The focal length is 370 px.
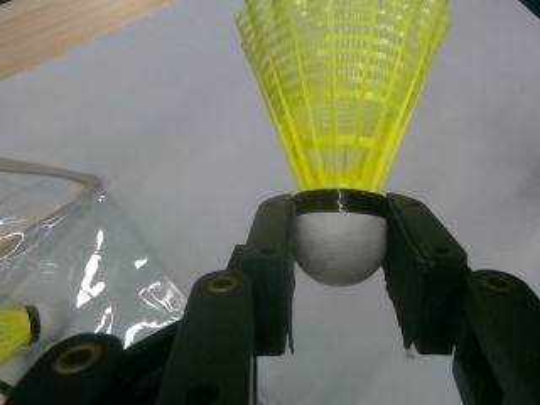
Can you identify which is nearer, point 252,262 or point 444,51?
point 252,262

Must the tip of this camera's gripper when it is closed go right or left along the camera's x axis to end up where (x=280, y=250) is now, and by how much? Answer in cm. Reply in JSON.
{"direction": "left", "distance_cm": 1.8}

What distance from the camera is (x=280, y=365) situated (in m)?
0.294

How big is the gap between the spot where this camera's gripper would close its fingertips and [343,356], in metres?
0.227

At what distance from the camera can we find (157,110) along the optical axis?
0.359 meters

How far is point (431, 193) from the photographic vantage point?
0.357m

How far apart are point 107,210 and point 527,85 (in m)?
0.481

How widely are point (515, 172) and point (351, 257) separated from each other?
1.239 feet

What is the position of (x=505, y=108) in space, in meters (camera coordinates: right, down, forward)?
(0.274, -0.109, 0.400)

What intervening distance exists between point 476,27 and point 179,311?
0.473 meters

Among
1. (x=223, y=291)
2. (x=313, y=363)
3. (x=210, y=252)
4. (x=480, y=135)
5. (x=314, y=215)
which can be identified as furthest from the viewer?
(x=480, y=135)

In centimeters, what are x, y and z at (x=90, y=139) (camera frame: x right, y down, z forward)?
(-16.0, -5.7, 34.4)

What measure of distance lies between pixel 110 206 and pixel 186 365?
0.298m

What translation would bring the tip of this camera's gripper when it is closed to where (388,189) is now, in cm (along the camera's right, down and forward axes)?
(9.8, -2.0, 24.2)

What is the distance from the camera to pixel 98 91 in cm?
35.9

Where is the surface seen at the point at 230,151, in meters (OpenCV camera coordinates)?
(-0.037, -0.049, 0.353)

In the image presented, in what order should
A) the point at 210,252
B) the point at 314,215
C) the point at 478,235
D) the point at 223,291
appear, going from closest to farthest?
the point at 223,291, the point at 314,215, the point at 210,252, the point at 478,235

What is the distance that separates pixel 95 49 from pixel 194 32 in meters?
0.098

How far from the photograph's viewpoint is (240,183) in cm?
34.3

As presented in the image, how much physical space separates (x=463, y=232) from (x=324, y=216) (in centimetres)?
30.9

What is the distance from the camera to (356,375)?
296 mm

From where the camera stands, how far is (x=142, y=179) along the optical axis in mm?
336

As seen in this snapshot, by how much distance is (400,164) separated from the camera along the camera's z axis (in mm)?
365

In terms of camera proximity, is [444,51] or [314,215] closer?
[314,215]

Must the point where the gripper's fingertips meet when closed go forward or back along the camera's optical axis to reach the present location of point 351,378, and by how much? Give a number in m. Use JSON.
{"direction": "forward", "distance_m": 0.182}

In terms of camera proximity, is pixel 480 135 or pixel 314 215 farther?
pixel 480 135

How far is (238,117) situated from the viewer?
0.365 m
